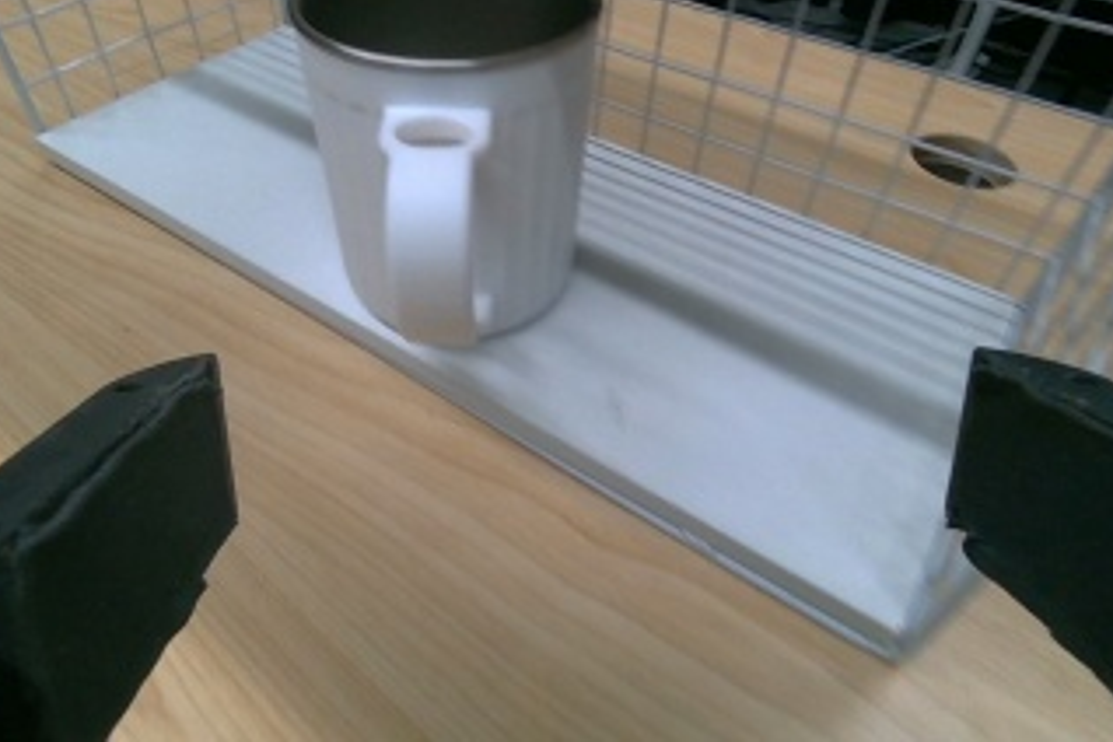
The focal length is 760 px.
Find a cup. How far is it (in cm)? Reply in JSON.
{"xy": [446, 29], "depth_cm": 25.1}
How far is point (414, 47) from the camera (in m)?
0.252
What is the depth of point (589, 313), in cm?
26.7
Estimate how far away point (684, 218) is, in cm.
30.6
